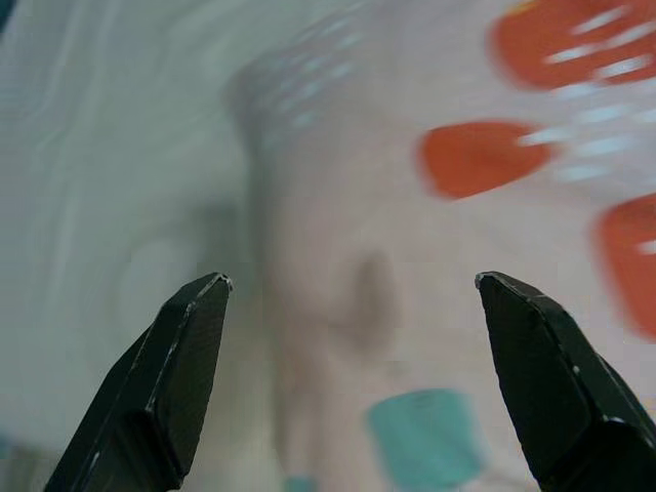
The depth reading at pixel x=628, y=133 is 17.6cm.
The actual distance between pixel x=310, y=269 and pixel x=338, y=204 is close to 3.9cm.
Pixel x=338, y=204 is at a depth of 22.3cm.
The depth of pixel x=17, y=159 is 46.2cm.
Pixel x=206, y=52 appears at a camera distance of 45.0cm.
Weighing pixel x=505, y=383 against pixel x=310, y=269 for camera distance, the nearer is pixel x=505, y=383.
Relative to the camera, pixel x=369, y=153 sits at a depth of 22.0cm.
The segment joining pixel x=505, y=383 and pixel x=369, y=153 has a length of 15.0cm.
